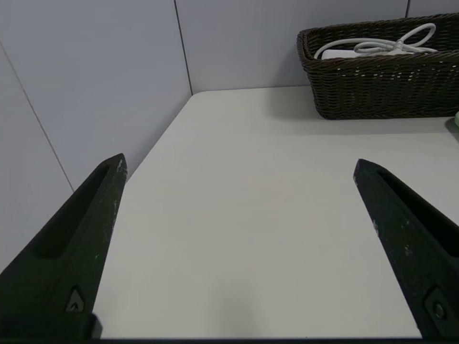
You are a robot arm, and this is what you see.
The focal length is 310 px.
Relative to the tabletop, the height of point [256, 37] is 9.8 cm.
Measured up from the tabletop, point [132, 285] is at 0.0 cm.
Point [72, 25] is 19.6 cm above the tabletop.
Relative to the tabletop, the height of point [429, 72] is 7.5 cm.
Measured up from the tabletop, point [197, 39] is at 10.6 cm.
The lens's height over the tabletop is 22.7 cm.
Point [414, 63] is 9.3 cm above the tabletop.
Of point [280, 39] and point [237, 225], point [237, 225] is lower.
